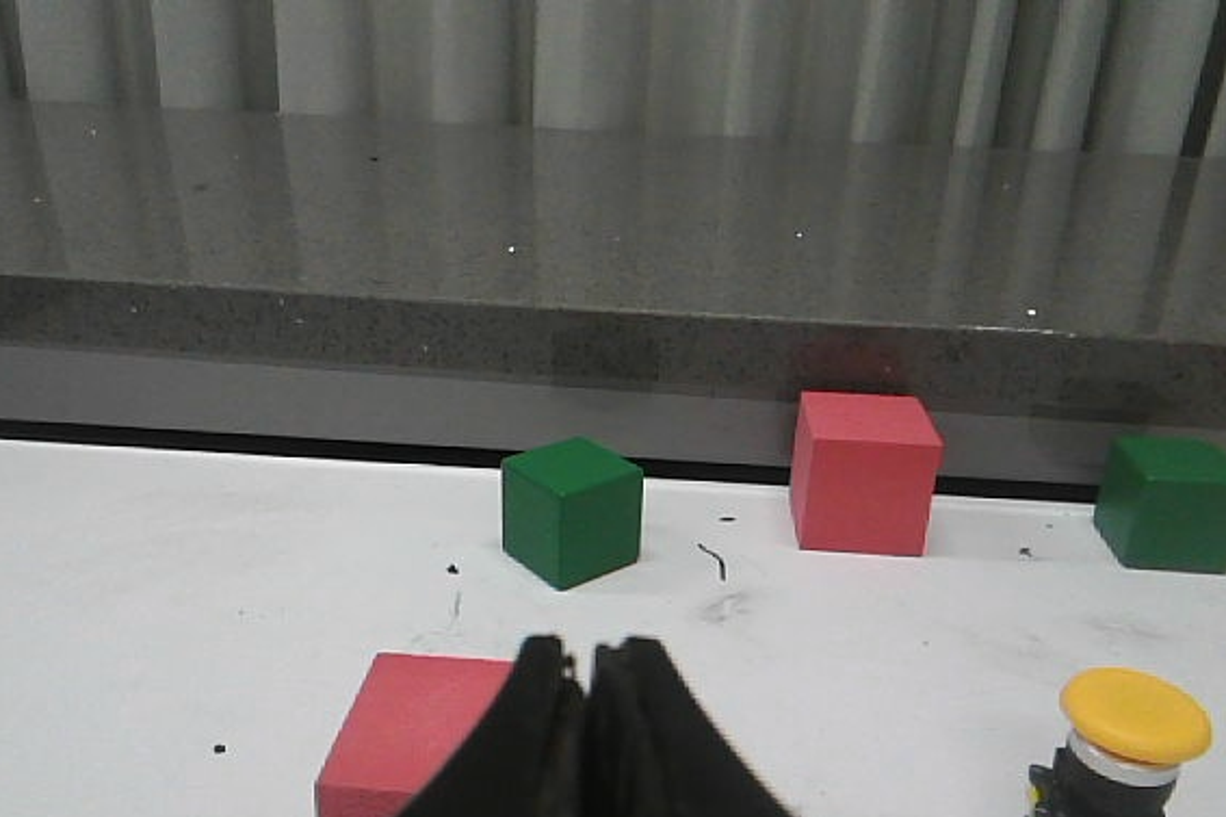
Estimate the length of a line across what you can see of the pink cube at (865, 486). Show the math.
True size ≈ 7.9 cm
Opposite edges: (862, 550), (871, 394)
Apparent size = √((871 - 862)² + (550 - 394)²) = 156 px
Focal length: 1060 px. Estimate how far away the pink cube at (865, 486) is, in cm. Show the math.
Depth = focal length · true size / apparent size = 1060 · 7.9 / 156 = 53.7 cm
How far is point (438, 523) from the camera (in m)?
0.531
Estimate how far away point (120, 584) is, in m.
0.472
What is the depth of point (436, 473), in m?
0.580
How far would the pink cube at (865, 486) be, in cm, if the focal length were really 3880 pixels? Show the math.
Depth = focal length · true size / apparent size = 3880 · 7.9 / 156 = 196.5 cm
